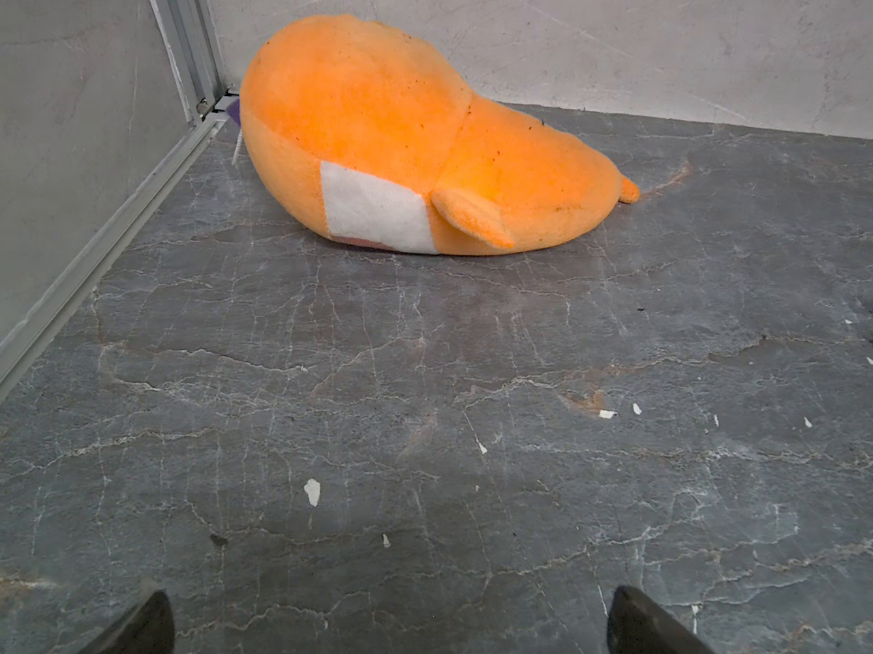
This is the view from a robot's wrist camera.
Depth of the soft orange whale plush from the viewer?
about 7.7 inches

What is the true length of the soft orange whale plush, not its size in pixels?
about 6.4 inches

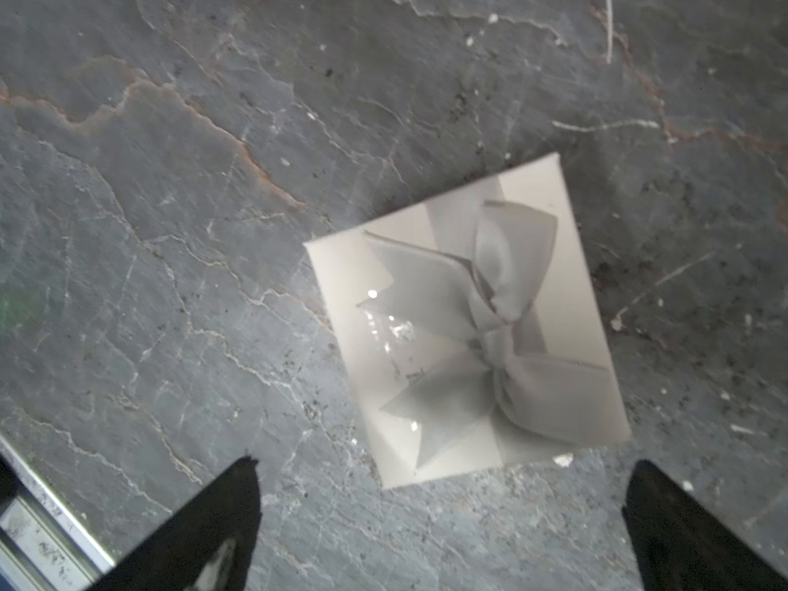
Depth of the white ribboned box from the viewer?
about 3.9 inches

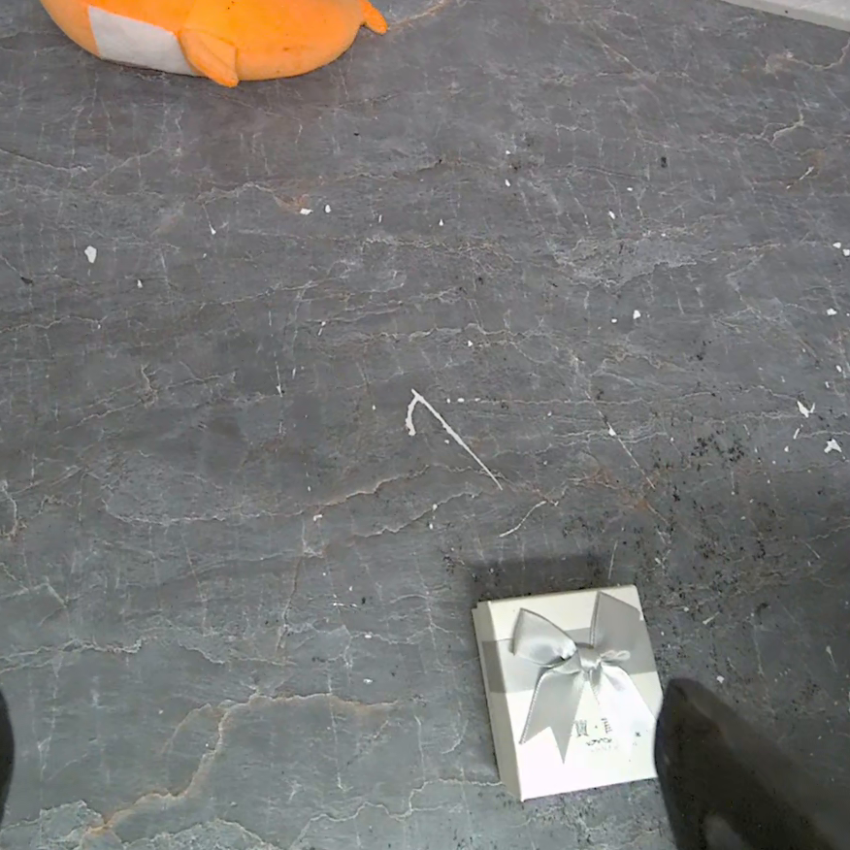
Depth of the white box from the viewer?
about 11.0 inches

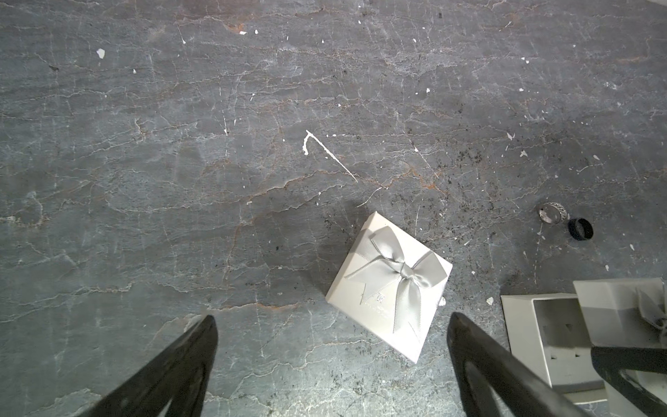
Depth of the grey bow at (385, 268) from the viewer?
about 6.9 inches

